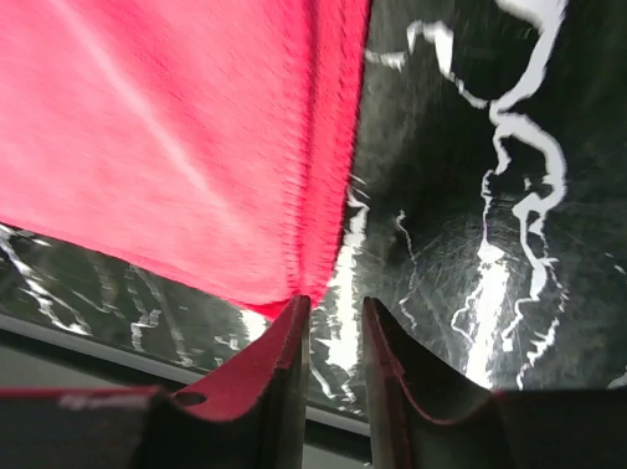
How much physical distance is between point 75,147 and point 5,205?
58mm

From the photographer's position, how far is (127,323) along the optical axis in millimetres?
237

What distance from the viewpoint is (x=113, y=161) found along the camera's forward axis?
16.2 cm

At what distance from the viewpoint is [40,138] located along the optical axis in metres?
0.168

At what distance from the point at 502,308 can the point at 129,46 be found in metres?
0.130

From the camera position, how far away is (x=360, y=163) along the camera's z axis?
132 millimetres

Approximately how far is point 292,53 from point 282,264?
69mm

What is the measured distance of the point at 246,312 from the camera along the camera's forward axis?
0.194 meters

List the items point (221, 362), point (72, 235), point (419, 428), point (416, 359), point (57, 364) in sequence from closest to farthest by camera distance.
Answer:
point (419, 428) < point (416, 359) < point (72, 235) < point (221, 362) < point (57, 364)

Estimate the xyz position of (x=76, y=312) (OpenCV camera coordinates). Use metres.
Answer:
(-0.119, 0.039, 0.248)

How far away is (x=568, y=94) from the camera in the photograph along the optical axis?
10.2cm

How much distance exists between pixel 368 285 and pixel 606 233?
7.2 centimetres

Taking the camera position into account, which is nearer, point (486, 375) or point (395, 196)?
point (395, 196)

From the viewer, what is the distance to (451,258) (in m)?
0.140

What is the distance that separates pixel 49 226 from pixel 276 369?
0.486ft

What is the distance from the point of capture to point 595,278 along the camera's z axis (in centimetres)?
12.6

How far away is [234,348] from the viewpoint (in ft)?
0.704

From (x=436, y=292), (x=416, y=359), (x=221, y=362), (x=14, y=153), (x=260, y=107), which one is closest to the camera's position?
(x=416, y=359)

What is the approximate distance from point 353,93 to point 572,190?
0.058 meters

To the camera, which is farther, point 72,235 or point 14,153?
point 72,235

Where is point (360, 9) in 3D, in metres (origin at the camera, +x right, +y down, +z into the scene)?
(0.010, -0.050, 0.108)

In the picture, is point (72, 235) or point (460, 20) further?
point (72, 235)

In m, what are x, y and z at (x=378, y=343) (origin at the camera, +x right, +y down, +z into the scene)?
(0.015, 0.025, 0.111)
